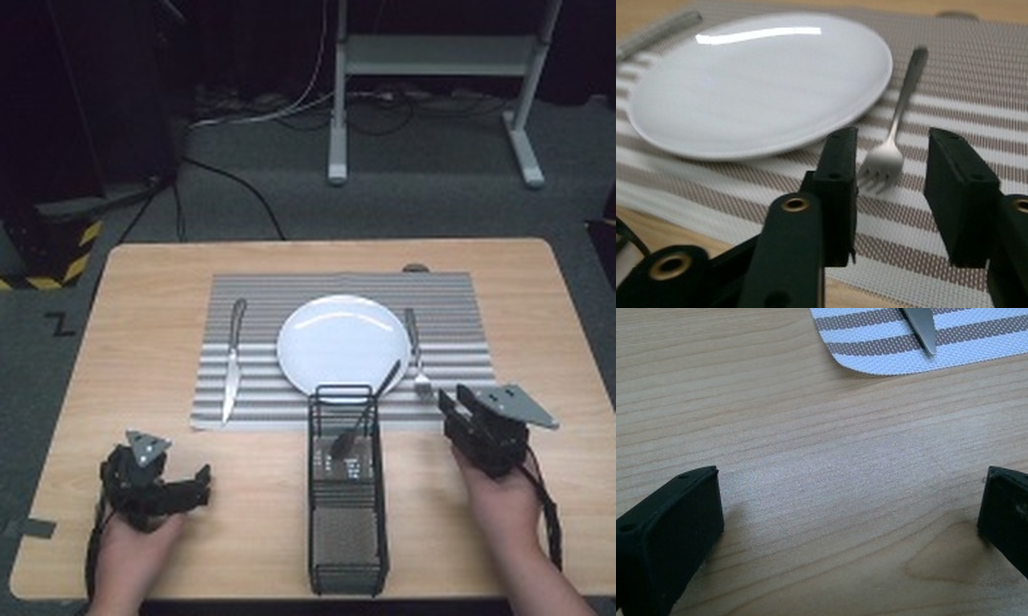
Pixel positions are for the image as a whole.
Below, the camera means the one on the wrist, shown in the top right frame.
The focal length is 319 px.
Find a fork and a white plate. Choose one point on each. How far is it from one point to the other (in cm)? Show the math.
Fork: pixel (900, 111), depth ≈ 22.7 cm
White plate: pixel (759, 79), depth ≈ 26.6 cm
Difference across the image ≈ 11.7 cm
Depth difference = 26.6 - 22.7 = 3.9 cm
Total distance = √(difference across the image² + depth difference²) = √(11.7² + 3.9²) = 12.3 cm
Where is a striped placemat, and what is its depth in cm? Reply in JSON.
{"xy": [995, 104], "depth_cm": 23.3}
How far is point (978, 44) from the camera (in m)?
0.300
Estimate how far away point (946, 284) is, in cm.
14.1
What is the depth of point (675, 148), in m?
0.188
